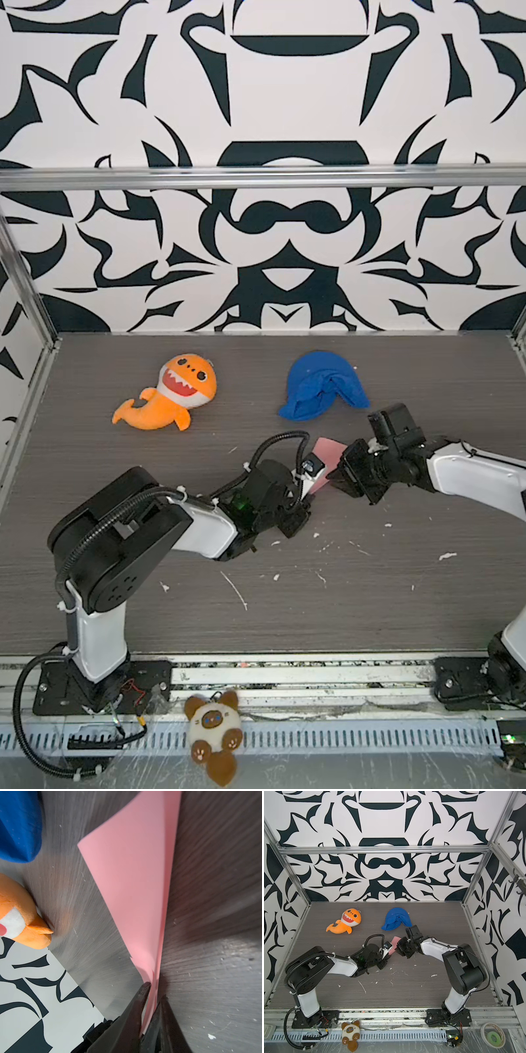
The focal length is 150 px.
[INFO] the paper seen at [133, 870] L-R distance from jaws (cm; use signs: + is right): -1.1
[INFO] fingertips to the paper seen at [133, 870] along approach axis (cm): 3.9
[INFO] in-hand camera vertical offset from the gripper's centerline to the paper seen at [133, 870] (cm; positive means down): -7.4
